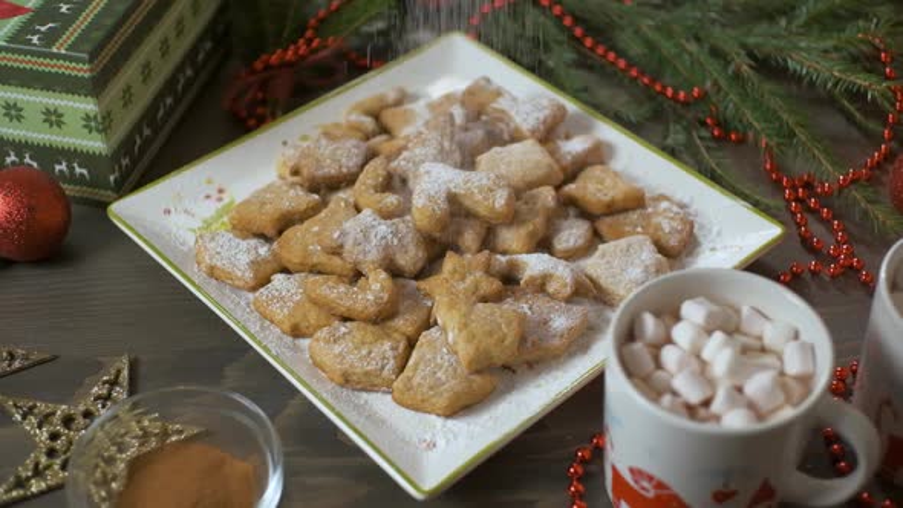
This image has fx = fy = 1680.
Input: Say whether pixel (x=834, y=283) is located less than 2000 millimetres from the camera that shot this. Answer yes or no.
Output: Yes.
Input: How far is the christmas cookie at (x=438, y=378) from where the picture was taken?
Output: 790 millimetres.
Input: Give me the depth of pixel (x=52, y=387).
Output: 834 millimetres.
Input: Measure how far the christmas cookie at (x=438, y=378) and pixel (x=52, y=387) are from each other.
Output: 197 millimetres.
